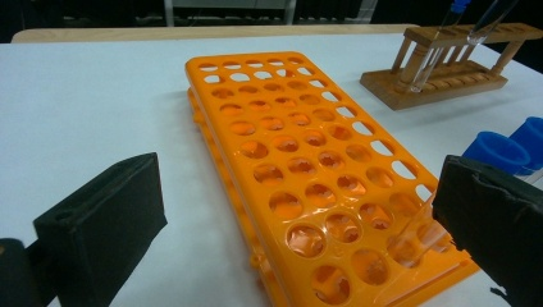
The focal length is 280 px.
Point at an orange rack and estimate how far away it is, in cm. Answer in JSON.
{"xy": [328, 187], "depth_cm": 16.5}
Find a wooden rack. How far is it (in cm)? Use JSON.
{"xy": [460, 78], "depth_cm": 39.6}
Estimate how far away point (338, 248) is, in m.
0.136
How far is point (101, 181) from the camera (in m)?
0.068
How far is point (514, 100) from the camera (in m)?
0.403
